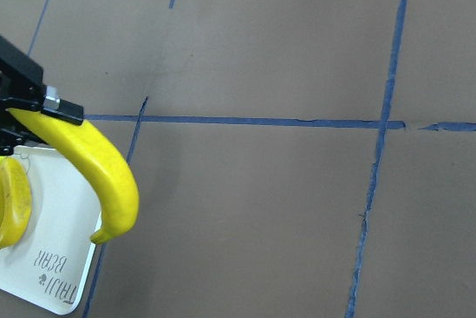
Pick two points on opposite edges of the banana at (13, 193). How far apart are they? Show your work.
True size ≈ 16.5 cm
Edge pixels: (7, 245), (18, 162)
Size in the image = √((18 - 7)² + (245 - 162)²) = 84 px
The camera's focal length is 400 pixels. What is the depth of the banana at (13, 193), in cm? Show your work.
Depth = focal length · true size / size in the image = 400 · 16.5 / 84 = 78.6 cm
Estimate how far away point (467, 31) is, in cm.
45.1
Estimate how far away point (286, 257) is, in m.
0.488
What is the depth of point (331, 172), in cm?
48.7
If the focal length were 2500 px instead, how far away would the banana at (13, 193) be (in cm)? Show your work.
Depth = focal length · true size / size in the image = 2500 · 16.5 / 84 = 491.1 cm
